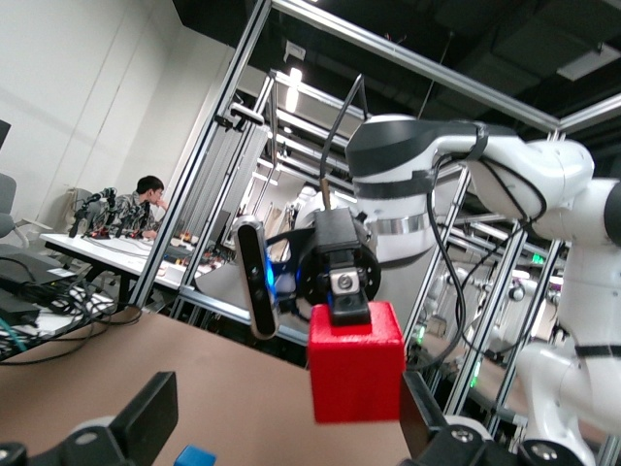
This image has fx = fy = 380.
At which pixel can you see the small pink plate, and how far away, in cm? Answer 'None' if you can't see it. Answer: None
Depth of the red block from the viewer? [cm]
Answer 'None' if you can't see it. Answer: 23.0 centimeters.
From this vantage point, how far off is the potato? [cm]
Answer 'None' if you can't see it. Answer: None
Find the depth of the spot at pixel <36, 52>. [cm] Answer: 292.0 centimeters.
